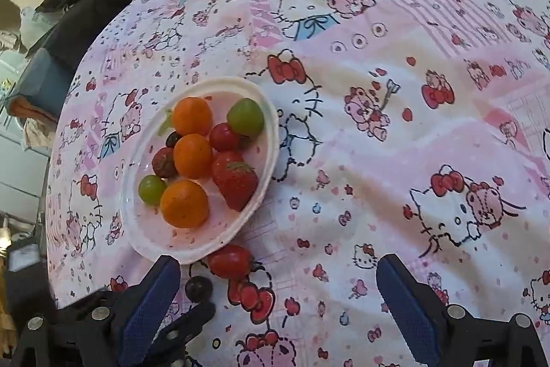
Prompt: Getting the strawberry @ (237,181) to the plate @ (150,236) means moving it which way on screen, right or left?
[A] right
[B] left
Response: B

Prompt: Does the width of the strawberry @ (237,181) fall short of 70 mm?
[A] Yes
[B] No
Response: A

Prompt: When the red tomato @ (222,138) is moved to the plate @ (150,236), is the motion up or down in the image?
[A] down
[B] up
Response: A

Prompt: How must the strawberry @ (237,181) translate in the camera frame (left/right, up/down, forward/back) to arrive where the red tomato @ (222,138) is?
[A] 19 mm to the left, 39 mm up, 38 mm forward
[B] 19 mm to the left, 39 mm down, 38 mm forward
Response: A

